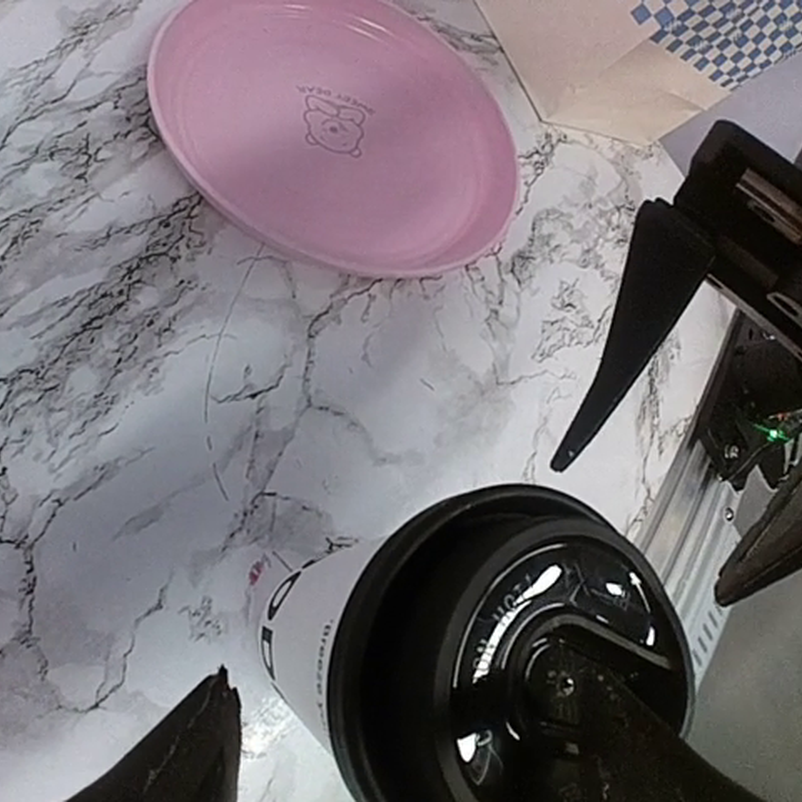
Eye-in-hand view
Input: Along the gripper's pointing direction, how far is the fingertip plane from the pink plate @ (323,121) in m?
Output: 0.234
Input: Alignment to the pink plate, two components please: lateral and vertical. Report lengths in m.
Output: left: 0.042 and up: 0.114
